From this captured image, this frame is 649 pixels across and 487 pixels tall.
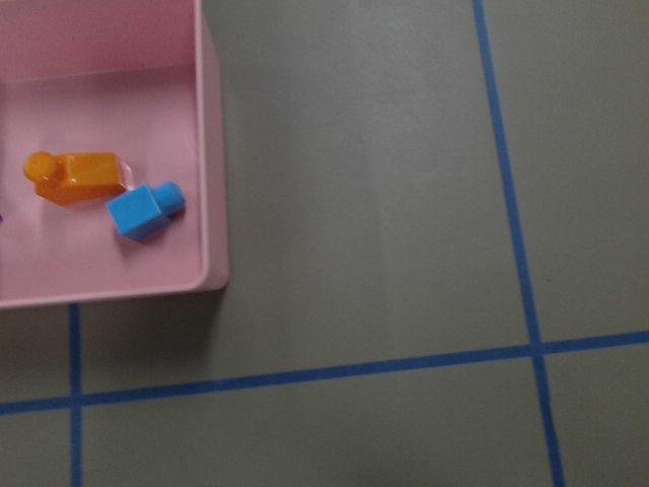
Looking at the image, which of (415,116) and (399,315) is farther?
(415,116)

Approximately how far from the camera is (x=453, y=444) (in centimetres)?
38.3

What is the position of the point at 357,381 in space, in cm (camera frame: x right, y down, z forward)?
(2.7, 11.8, 39.4)

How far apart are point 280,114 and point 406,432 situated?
0.30m

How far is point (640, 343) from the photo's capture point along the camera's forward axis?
394mm

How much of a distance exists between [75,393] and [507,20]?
0.52 m

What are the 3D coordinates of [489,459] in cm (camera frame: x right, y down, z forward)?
(13.4, 17.7, 38.0)

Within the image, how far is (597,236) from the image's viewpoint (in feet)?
1.35

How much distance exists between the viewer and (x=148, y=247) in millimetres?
417

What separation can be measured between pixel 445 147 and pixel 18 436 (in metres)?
0.45

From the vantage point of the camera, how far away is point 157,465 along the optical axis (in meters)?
0.39

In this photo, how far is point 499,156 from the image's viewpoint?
0.43 m

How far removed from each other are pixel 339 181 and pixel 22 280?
0.970 ft

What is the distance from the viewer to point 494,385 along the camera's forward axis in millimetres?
391

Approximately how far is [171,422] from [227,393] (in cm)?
5.2

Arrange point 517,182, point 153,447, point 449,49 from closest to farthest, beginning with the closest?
1. point 153,447
2. point 517,182
3. point 449,49

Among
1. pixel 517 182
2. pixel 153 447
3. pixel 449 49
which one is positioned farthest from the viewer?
pixel 449 49

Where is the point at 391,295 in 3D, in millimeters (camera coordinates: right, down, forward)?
(58, 47, 407)

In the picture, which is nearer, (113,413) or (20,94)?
(113,413)

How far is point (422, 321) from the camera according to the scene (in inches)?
15.83

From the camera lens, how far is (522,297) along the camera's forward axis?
40.3 cm

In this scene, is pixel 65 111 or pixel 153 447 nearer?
pixel 153 447

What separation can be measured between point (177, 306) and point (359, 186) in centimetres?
19.3
